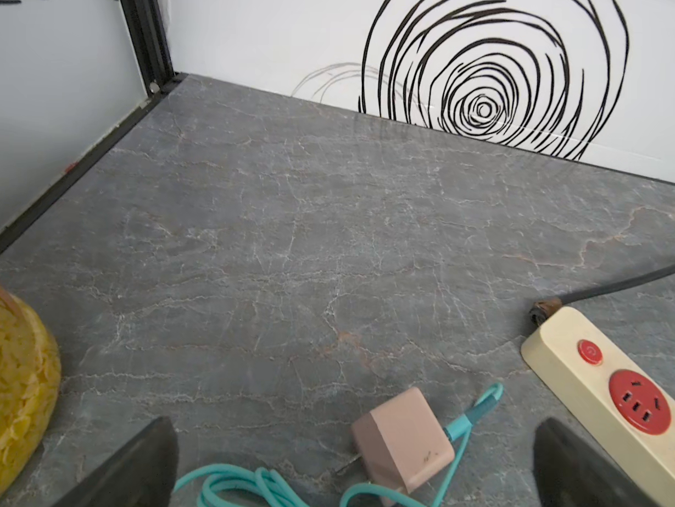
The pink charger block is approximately 4.6 centimeters in width.
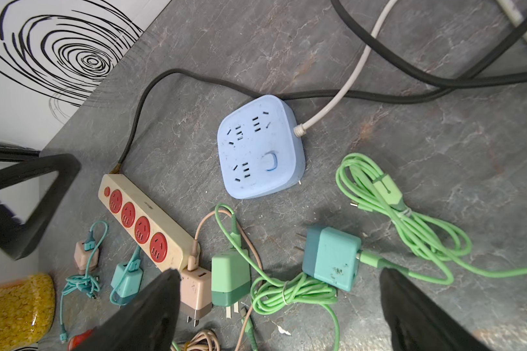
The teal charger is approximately 4.8 centimeters in width.
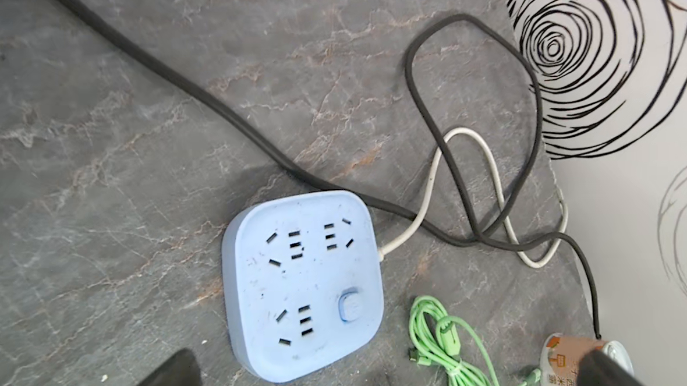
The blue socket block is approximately 10.1 centimeters in width.
